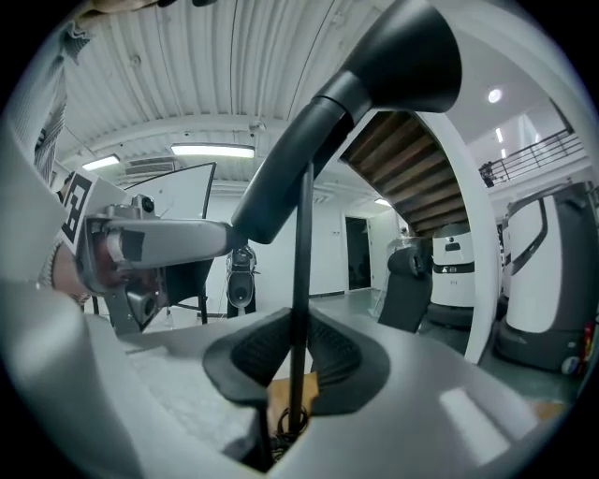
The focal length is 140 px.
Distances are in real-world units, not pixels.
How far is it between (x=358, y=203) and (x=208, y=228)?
4.232 meters

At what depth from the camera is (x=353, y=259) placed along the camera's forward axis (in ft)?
11.804

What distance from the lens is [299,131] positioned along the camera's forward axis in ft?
0.278

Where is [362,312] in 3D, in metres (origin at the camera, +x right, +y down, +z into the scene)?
(0.984, 1.211, 2.013)

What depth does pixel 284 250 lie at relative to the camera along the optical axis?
10.116 feet

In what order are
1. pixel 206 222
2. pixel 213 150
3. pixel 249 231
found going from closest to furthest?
pixel 206 222
pixel 249 231
pixel 213 150

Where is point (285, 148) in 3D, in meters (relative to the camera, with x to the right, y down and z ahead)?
(-0.011, -0.062, 0.088)

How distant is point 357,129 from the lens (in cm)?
145.3

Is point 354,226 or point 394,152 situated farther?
point 354,226

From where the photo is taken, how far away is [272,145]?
2045 mm

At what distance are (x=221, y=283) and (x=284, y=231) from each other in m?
1.744

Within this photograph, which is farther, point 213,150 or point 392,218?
point 392,218

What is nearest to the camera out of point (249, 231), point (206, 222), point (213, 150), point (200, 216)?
point (206, 222)

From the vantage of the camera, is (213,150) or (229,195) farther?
(229,195)

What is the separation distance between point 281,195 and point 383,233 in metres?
3.948

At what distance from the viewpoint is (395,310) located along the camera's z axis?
689 millimetres

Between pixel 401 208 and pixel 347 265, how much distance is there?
183.8cm

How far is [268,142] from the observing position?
1971mm

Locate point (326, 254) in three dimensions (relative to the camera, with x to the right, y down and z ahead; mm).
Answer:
(593, 412, 3345)

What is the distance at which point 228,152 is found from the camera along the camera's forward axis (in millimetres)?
1628

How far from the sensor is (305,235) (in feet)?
0.332

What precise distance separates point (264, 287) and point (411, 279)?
2.740 meters

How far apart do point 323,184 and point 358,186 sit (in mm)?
906
